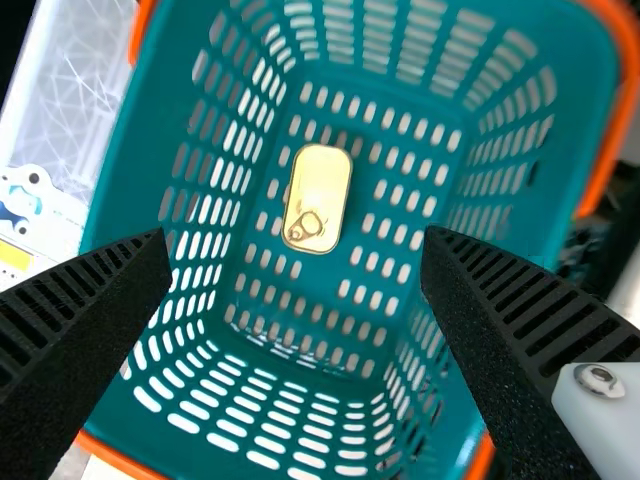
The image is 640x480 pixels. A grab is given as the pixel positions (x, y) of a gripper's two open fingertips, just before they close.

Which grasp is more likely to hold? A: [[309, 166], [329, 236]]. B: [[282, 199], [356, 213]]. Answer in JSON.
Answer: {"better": "B", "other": "too_narrow"}

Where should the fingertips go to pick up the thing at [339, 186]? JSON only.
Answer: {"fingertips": [[283, 193], [357, 207]]}

